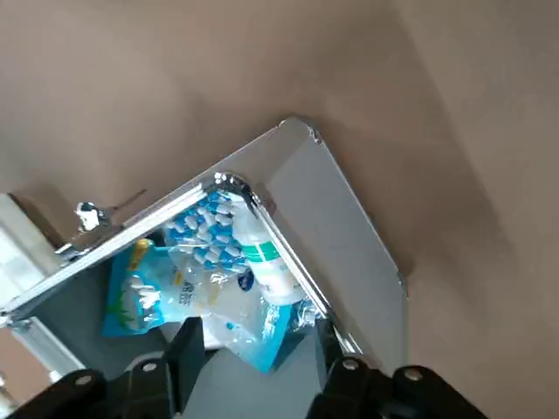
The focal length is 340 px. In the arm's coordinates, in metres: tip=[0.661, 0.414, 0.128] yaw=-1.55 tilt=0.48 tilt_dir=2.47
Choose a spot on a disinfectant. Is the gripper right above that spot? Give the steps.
Disinfectant: pixel (266, 262)
Going straight down, the gripper lands at: (320, 210)
Gap right in the picture ≈ -0.024 m
Gap up in the picture ≈ -0.014 m
Picture right, in the arm's axes = (cos(yaw), sin(yaw)) = (cos(-1.55), sin(-1.55)) = (0.021, -1.000)
Picture up, in the arm's axes = (-sin(yaw), cos(yaw)) = (1.000, 0.021)
Move = gap right × picture right + gap up × picture up = -0.024 × (0.021, -1.000) + (-0.014) × (1.000, 0.021) = (-0.015, 0.024) m
Target = tip + move = (0.661, 0.414) + (-0.015, 0.024) = (0.646, 0.438) m
Length of the move = √((-0.015)² + 0.024²) = 0.028 m
Lined up (within 0.02 m)? 0.028 ≥ 0.02, so no
